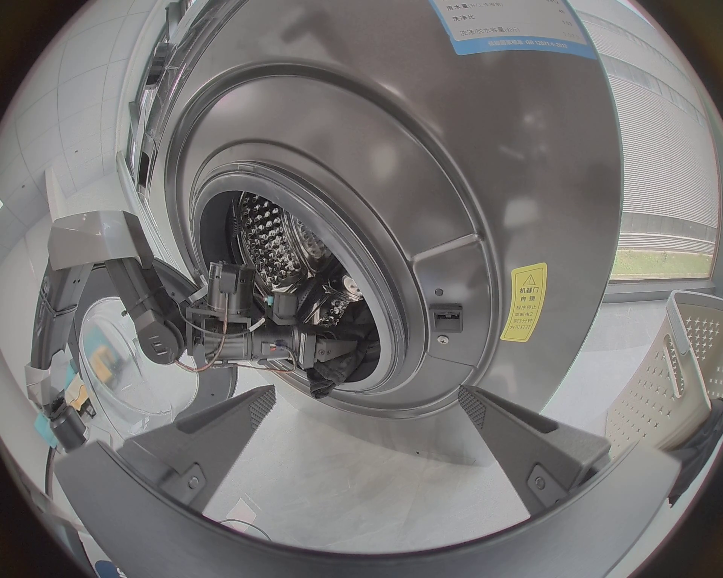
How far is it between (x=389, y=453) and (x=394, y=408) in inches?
11.40

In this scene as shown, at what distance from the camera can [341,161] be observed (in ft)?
0.314

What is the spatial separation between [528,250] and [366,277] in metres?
0.095

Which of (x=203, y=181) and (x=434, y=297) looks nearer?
(x=434, y=297)

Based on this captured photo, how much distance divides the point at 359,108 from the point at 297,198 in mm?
65

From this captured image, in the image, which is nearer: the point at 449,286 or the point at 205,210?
the point at 449,286

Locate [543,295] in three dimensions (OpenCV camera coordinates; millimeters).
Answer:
(96, 3, 81)

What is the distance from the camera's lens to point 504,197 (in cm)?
6.8

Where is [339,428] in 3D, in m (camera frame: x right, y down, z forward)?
(-0.067, 0.395, 0.479)

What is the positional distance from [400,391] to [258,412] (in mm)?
180

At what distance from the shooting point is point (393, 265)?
0.406 ft

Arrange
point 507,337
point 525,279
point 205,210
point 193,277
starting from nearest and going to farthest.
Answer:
1. point 525,279
2. point 507,337
3. point 205,210
4. point 193,277

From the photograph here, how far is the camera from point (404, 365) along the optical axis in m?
0.179

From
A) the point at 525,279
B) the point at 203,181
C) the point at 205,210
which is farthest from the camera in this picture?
the point at 205,210

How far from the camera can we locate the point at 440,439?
254 mm

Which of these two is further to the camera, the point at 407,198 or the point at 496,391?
the point at 496,391

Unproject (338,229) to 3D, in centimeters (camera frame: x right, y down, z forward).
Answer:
(-1.5, -3.7, 11.9)

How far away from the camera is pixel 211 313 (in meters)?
0.167

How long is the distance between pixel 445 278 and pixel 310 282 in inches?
19.07

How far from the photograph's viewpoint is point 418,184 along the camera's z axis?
86 mm

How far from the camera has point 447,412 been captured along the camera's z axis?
191mm

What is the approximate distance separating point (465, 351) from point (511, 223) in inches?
3.90

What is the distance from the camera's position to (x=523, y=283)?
8.3cm
